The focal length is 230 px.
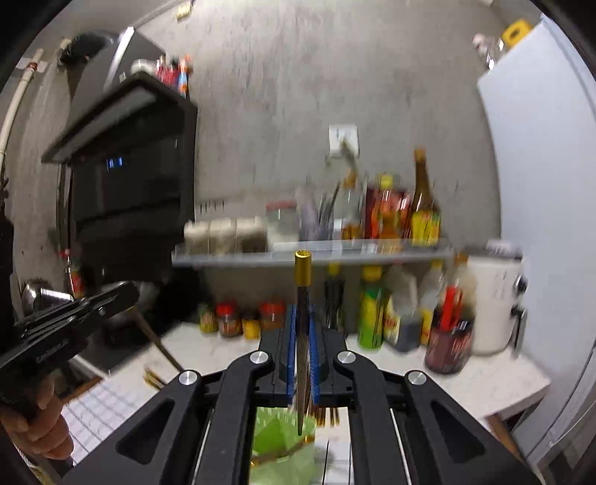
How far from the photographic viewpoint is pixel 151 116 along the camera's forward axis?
0.604 metres

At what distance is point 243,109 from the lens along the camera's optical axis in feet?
2.161

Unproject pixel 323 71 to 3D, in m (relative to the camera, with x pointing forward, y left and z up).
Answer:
(0.598, -0.076, 0.625)

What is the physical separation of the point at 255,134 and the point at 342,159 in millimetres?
295

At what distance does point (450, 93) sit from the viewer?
53.5 centimetres

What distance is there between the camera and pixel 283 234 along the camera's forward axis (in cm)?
61.4

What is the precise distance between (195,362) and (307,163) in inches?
26.84

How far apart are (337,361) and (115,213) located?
1084mm

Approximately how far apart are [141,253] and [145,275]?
94mm

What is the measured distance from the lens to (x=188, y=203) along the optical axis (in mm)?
710

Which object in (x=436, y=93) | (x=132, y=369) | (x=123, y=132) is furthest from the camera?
(x=123, y=132)

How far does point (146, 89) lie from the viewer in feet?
1.402

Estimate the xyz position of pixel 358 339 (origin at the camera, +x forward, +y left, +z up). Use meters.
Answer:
(0.657, -0.175, -0.259)

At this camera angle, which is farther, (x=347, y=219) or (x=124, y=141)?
(x=124, y=141)

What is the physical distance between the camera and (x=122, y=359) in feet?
1.588

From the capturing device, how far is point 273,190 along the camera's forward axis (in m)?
0.691

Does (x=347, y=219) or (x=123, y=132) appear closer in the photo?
(x=347, y=219)

